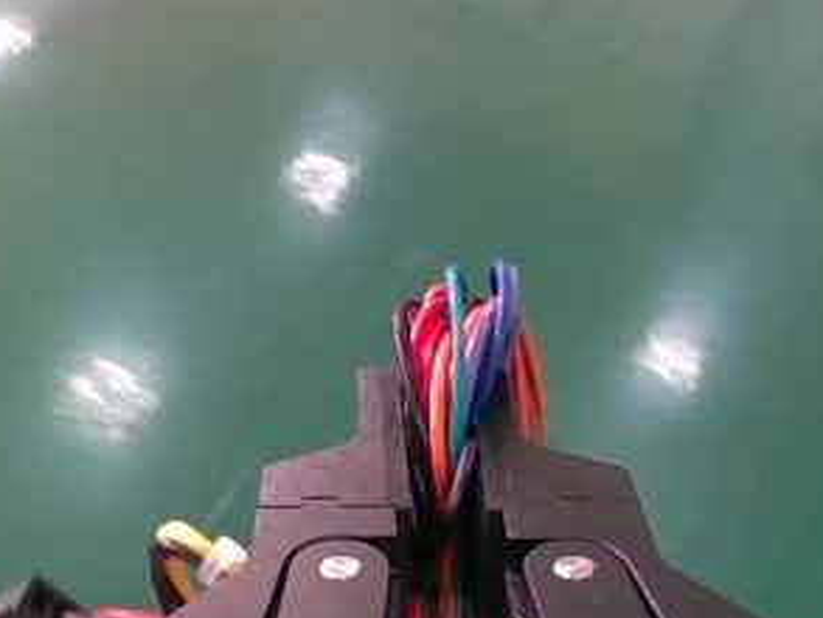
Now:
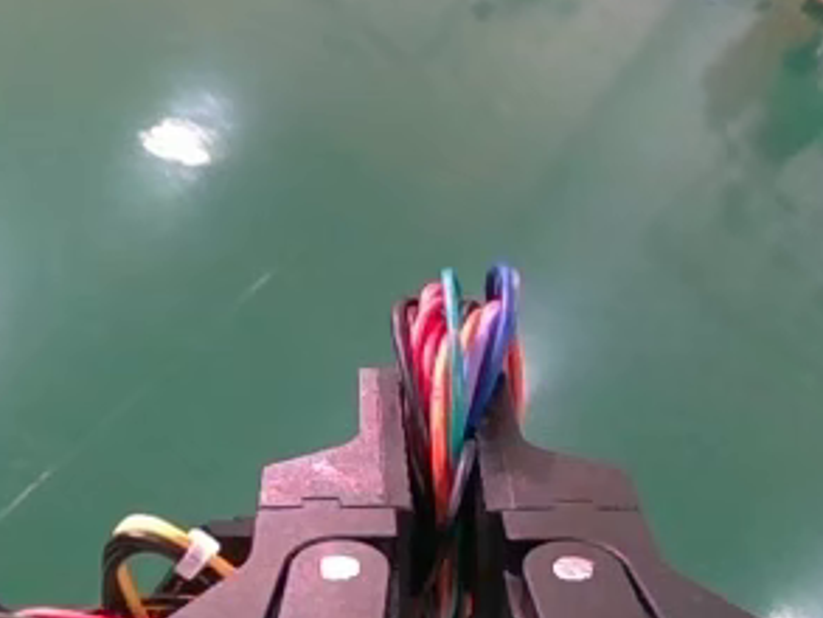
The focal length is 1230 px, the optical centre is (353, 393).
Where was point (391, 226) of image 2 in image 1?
[535, 190]
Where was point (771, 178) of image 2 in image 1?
out of view
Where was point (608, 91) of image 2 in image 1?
[730, 13]
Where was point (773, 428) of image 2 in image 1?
out of view
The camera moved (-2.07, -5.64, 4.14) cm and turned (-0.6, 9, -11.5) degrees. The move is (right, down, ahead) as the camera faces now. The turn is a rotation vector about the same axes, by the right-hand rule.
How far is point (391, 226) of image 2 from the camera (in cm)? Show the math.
Same point in image 1: (535, 190)
Lens distortion: small
With the camera's turn undone = (535, 190) rotated by (0.6, -9, 11.5) degrees = (379, 200)
Shift in y = 200 − 226 = -26 px
Pixels from centre = 200 − 393 = -193 px
Depth = (focal length × move down − pixels from centre × move ahead) / shift = (1230 × (-5.64) − (-193) × 4.14) / (-26) = (-6937.2 − (-799.02)) / (-26) = -6138.18 / (-26) = 236.1 cm
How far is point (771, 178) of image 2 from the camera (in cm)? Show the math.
Same point in image 1: out of view, so can't triangulate
Depth ≈ 352.3 cm
